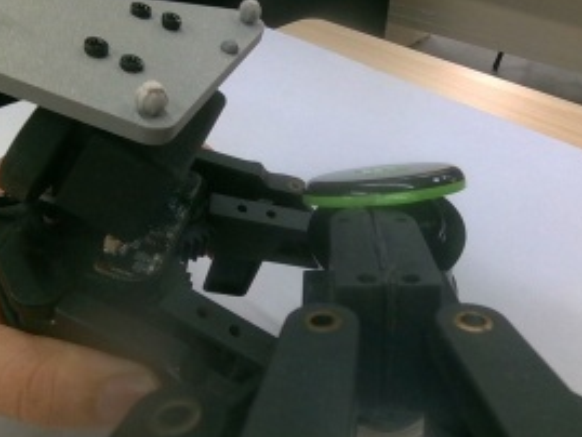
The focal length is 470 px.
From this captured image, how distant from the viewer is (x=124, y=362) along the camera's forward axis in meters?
0.10

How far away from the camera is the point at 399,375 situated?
0.303 feet

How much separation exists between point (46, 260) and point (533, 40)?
1.48m

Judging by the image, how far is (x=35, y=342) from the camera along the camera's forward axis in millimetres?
97

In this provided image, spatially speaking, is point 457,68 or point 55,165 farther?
point 457,68

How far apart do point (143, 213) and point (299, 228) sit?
0.250 ft

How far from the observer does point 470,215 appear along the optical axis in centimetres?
27.0

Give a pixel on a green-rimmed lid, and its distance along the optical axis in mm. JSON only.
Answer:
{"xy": [388, 184], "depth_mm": 130}

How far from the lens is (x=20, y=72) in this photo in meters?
0.07

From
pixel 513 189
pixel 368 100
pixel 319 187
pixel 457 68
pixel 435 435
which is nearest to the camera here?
pixel 435 435

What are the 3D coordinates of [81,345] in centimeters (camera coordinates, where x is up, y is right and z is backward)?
(-2.6, -4.2, -9.8)

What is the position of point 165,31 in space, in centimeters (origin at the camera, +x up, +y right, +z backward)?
(3.5, -2.3, -8.8)

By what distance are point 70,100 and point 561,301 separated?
230 mm

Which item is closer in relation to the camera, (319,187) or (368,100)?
(319,187)

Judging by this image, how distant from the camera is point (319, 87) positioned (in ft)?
1.31

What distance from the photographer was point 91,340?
0.317 feet

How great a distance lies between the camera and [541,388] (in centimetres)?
6.4

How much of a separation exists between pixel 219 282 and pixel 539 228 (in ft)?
0.61
